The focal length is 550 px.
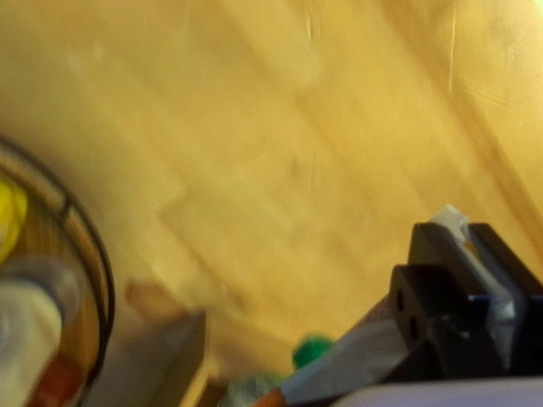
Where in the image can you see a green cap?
[311, 350]

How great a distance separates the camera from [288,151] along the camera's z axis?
337 millimetres

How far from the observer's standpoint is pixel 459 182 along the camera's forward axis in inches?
13.94

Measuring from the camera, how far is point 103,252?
327mm

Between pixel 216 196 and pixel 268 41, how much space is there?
0.10 metres

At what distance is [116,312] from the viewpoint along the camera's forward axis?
0.36 m

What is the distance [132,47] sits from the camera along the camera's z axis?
1.007ft

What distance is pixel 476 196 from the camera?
35.9 centimetres

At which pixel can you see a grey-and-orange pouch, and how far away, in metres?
(364,358), 0.152 metres

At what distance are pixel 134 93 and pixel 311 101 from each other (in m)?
0.10

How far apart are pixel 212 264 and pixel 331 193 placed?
0.09m

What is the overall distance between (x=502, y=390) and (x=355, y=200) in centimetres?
27.2

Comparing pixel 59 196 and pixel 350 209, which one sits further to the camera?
pixel 350 209

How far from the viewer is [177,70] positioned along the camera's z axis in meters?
0.31

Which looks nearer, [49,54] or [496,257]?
[496,257]

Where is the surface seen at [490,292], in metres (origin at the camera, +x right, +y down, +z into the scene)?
(0.049, 0.020, 0.126)

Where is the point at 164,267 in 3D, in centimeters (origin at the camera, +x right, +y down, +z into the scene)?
(-7.0, 4.2, 35.6)

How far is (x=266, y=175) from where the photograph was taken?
0.34 m

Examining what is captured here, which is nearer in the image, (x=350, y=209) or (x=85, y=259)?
(x=85, y=259)
